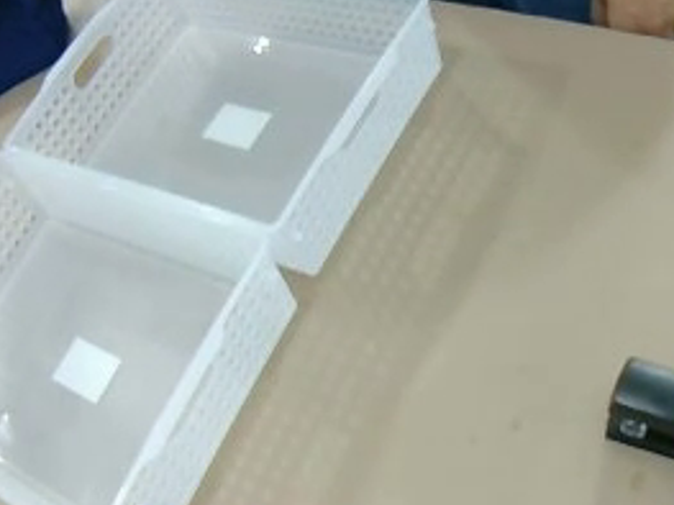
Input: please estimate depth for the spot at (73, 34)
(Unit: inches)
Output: The camera is 35.0 inches from the spot at (73, 34).
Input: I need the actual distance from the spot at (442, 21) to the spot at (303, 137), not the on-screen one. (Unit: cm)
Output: Roughly 14.0 centimetres.
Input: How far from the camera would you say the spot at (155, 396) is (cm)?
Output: It's roughly 61.2 centimetres from the lens.
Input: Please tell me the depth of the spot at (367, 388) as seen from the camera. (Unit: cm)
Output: The spot at (367, 388) sits about 55.8 centimetres away.
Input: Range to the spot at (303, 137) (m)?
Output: Looks like 0.685 metres.
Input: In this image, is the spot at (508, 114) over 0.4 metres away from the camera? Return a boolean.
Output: True
